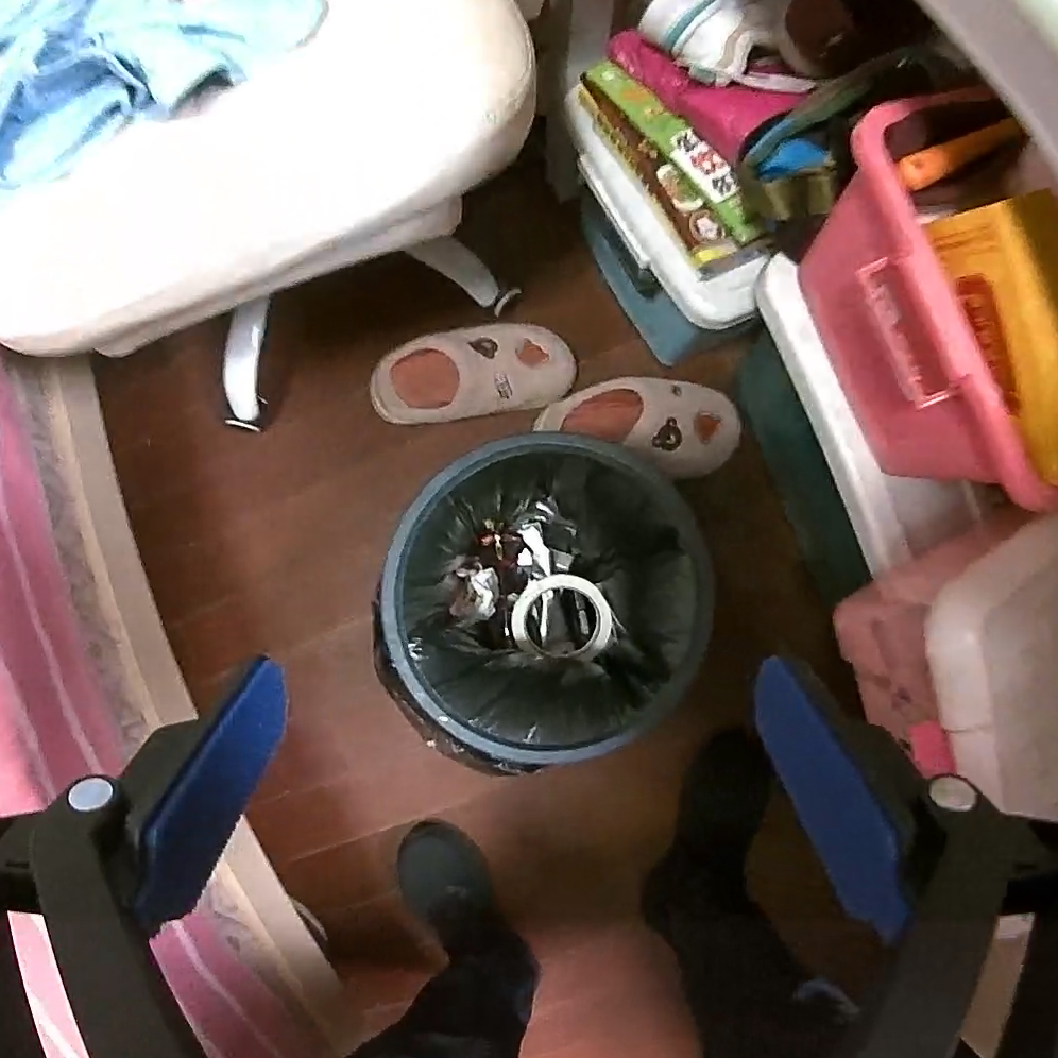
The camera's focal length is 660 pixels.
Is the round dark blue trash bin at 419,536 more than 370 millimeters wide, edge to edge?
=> No.
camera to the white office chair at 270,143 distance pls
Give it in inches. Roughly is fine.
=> Roughly 15 inches.
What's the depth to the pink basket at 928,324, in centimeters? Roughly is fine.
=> Roughly 31 centimeters.
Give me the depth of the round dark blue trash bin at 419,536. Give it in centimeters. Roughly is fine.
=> Roughly 55 centimeters.
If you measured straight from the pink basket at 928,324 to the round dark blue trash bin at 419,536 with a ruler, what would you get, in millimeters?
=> Roughly 415 millimeters.
